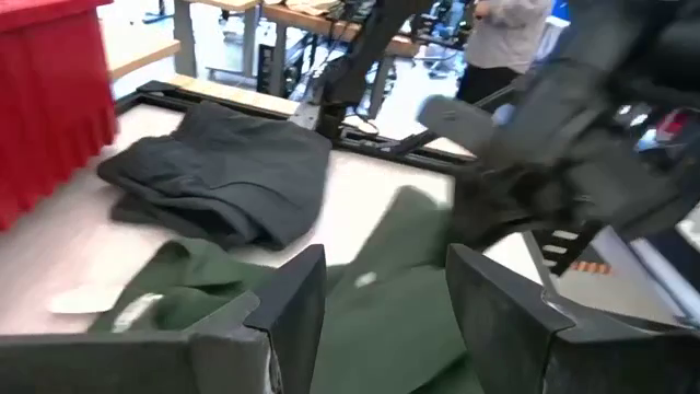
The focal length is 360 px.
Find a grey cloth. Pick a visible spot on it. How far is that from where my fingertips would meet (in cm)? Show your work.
Where the fingertips would meet: pixel (386, 262), depth ~ 11.0 cm
Grey cloth: pixel (222, 181), depth ~ 47.8 cm
Forward = object depth - fingertip depth = 47.8 - 11.0 = 36.8 cm
Right of the fingertips ~ -18.7 cm
Down from the fingertips ~ -4.5 cm
Total distance = sqrt(forward**2 + right**2 + down**2) = sqrt(36.8**2 + (-18.7)**2 + (-4.5)**2) = 41.5 cm
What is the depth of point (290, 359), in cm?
6.9
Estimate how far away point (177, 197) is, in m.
0.435
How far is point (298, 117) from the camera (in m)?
0.710
